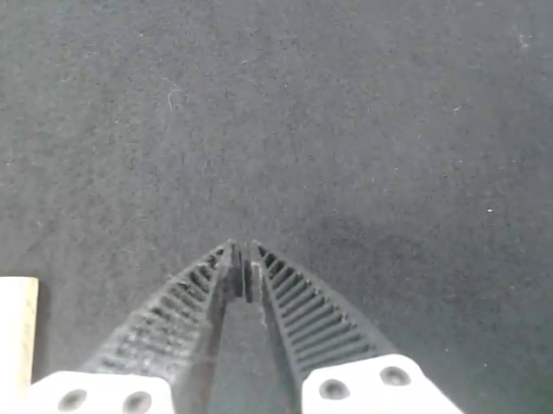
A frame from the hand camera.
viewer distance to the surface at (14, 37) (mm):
190
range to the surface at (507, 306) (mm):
156
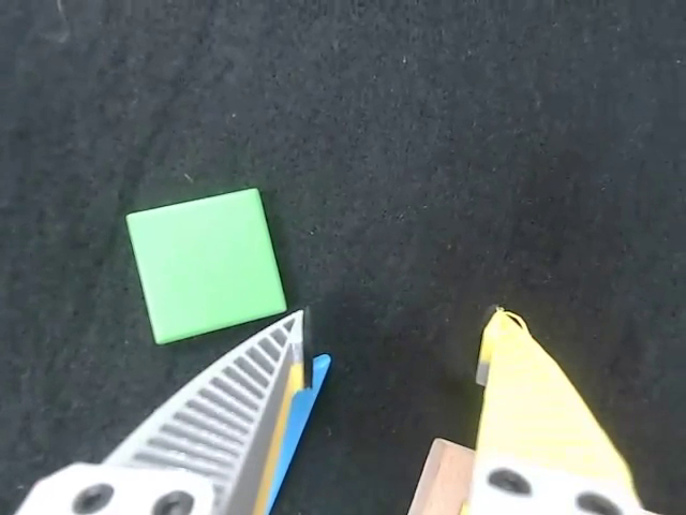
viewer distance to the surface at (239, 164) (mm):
140
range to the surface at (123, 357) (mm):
131
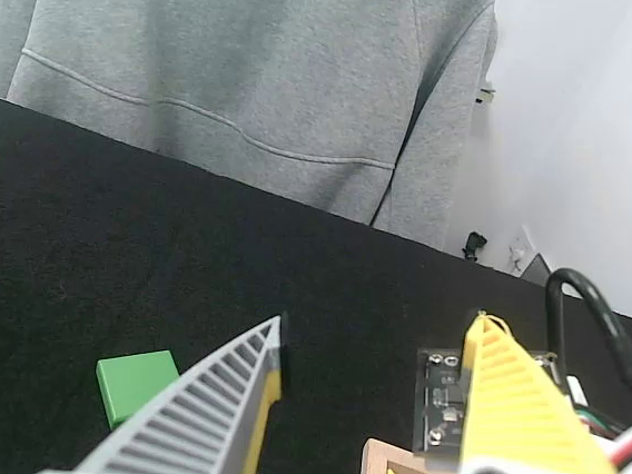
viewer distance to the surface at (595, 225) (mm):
891
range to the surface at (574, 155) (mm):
989
